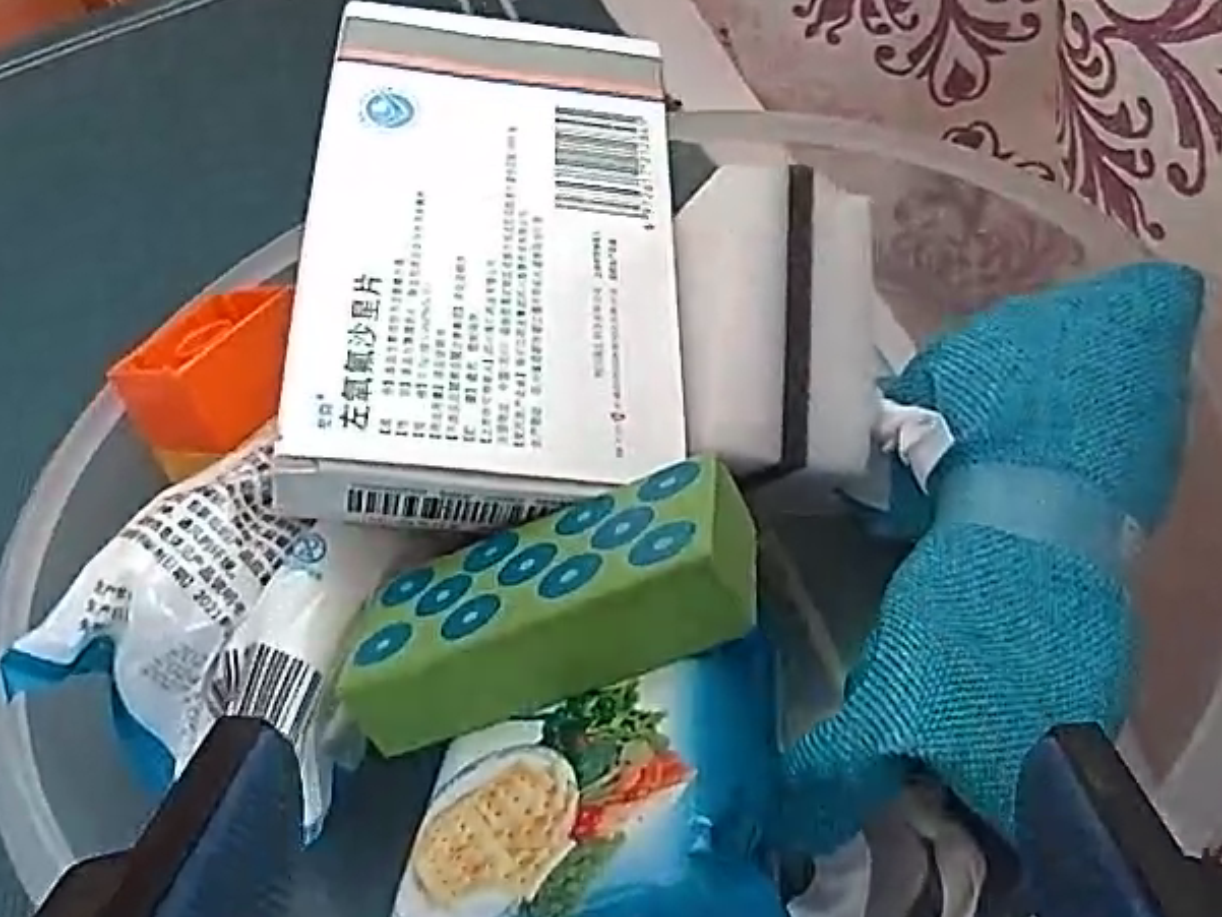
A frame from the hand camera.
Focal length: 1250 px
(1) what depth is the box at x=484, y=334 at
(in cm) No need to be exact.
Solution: approx. 20 cm
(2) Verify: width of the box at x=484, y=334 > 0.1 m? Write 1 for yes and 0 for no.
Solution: 0
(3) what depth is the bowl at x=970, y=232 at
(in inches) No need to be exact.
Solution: approx. 10 in
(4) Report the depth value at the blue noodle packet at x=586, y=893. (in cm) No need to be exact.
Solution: approx. 13 cm
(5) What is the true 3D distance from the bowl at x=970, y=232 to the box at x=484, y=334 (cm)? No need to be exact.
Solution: approx. 12 cm
